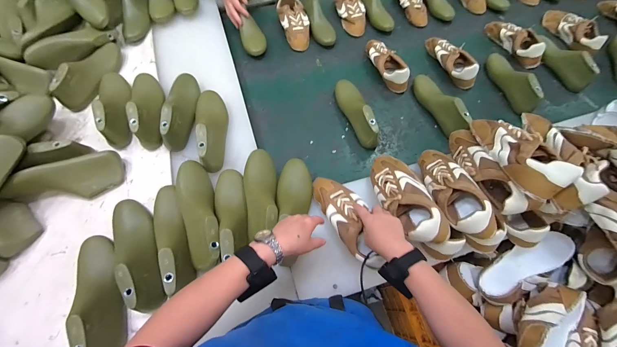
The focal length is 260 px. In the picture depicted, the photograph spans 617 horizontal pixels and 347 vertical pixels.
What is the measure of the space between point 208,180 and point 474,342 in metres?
0.572

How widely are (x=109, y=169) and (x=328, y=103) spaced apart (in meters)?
0.625

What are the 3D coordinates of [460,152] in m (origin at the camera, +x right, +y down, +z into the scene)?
(0.361, -0.049, 0.629)

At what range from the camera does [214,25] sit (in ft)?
3.165

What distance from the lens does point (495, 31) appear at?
0.989 meters

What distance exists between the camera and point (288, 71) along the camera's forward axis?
920 mm

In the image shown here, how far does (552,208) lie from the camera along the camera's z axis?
0.516 metres

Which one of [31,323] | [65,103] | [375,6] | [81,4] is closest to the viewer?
[31,323]

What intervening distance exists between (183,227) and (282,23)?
0.797 meters

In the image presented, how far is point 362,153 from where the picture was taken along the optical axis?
29.94 inches

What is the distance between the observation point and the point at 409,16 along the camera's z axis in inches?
40.94

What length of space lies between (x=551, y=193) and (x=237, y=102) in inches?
29.92

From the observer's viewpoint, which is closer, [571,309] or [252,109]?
[571,309]

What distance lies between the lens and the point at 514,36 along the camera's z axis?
0.934 meters

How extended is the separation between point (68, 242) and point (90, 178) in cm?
14.8

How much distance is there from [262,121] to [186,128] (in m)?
0.217

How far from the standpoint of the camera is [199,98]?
74.2 cm

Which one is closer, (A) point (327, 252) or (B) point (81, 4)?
(A) point (327, 252)

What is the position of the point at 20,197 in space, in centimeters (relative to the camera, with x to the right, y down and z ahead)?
(-65.7, 5.5, 60.5)

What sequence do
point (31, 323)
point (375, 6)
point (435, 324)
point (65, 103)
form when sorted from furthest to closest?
point (375, 6), point (65, 103), point (31, 323), point (435, 324)

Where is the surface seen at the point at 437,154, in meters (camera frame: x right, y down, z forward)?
(0.314, -0.046, 0.645)

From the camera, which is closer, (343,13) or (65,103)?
(65,103)

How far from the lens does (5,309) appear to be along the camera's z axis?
53.0 centimetres
